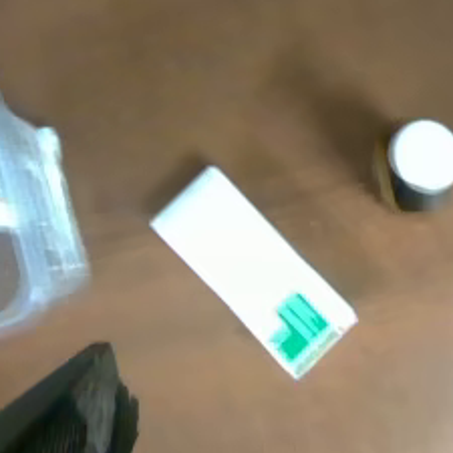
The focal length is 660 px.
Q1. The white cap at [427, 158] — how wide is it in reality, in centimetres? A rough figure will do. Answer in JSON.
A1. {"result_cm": 4}

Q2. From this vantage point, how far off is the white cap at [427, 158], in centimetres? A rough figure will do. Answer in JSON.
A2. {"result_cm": 31}

